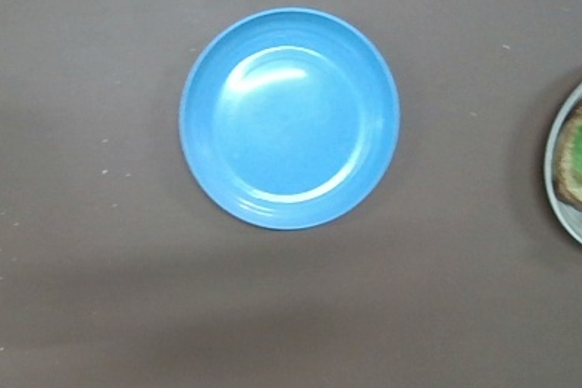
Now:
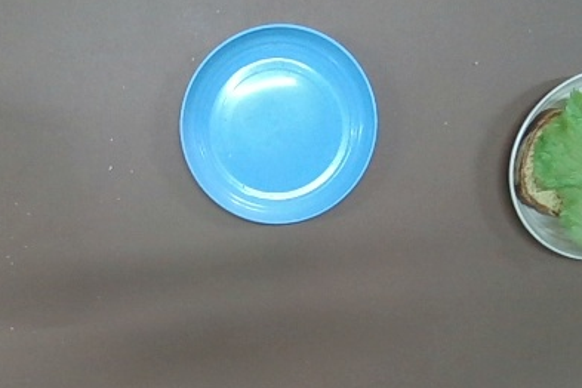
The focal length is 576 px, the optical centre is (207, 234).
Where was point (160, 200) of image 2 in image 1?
[160, 206]
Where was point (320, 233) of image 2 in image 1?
[337, 238]
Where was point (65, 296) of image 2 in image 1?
[59, 313]
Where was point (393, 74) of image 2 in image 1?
[414, 61]
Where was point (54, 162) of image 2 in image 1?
[42, 166]
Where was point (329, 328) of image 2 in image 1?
[348, 341]
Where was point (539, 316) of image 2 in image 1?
[579, 323]
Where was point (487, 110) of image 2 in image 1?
[520, 98]
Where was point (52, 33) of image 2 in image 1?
[37, 24]
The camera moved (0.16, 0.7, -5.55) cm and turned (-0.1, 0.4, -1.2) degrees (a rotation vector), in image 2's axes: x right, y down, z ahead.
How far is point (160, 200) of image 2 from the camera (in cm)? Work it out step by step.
Same point in image 1: (160, 206)
Lens distortion: small
Without the rotation = (160, 206) rotated by (0.1, -0.4, 1.2) degrees = (157, 204)
Shift in y = 204 - 200 = 4 px, too small to triangulate
Estimated depth ≈ 61.7 cm
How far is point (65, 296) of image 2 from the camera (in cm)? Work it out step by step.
Same point in image 1: (59, 313)
Lens distortion: small
Without the rotation = (59, 313) rotated by (0.1, -0.4, 1.2) degrees = (53, 309)
Shift in y = 309 - 296 = 13 px
Pixels from centre = 309 - 234 = 75 px
Depth = (focal length × move down - pixels from centre × move ahead) / shift = (576 × 0.7 - 75 × (-5.55)) / 13 = (403.2 - (-416.25)) / 13 = 819.45 / 13 = 63.0 cm
